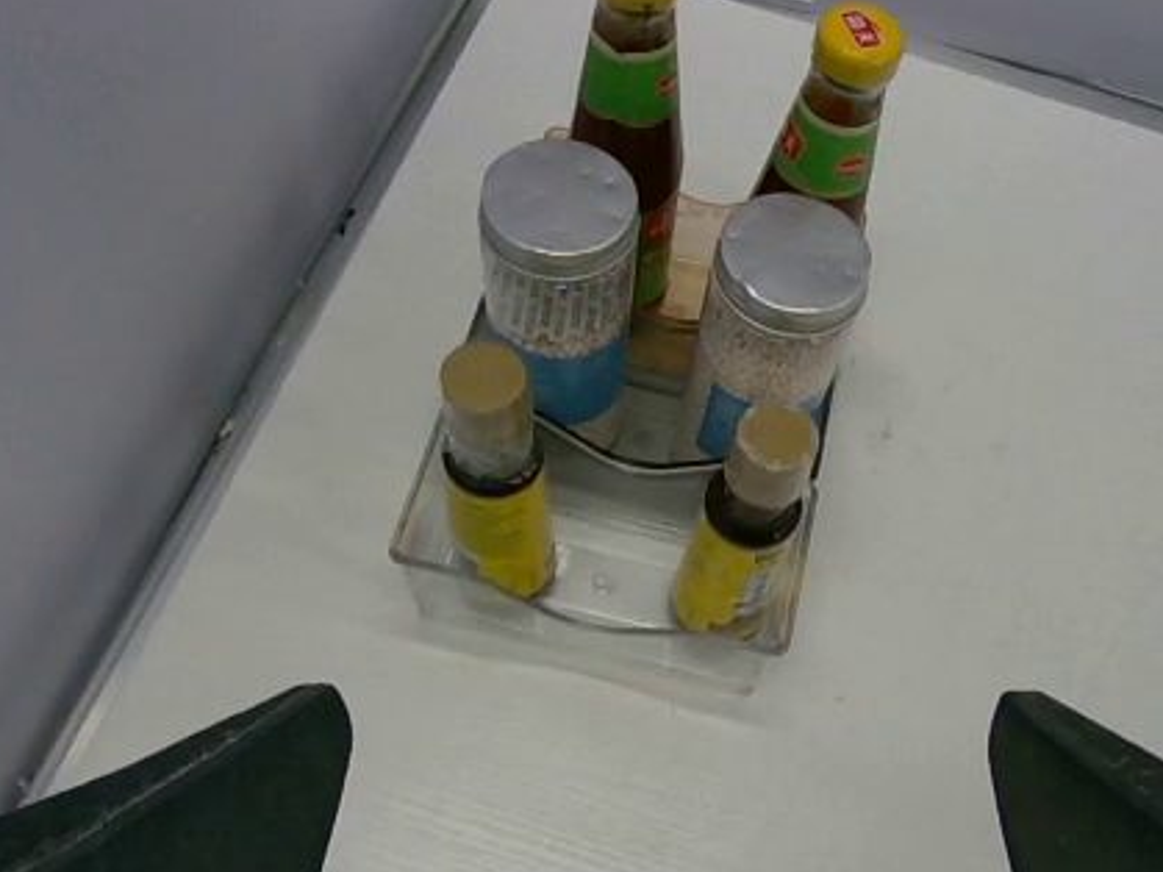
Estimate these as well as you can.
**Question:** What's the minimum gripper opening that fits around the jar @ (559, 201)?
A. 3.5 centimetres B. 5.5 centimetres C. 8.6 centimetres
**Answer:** B.

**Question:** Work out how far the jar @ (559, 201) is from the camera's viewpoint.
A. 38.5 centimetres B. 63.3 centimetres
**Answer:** A.

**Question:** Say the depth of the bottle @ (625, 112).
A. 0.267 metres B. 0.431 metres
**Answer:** B.

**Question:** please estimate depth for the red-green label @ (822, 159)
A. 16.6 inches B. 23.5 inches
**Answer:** A.

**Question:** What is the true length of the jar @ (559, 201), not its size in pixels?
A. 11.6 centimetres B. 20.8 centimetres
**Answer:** A.

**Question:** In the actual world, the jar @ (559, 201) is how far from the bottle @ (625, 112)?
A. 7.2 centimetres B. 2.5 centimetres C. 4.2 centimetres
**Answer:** A.

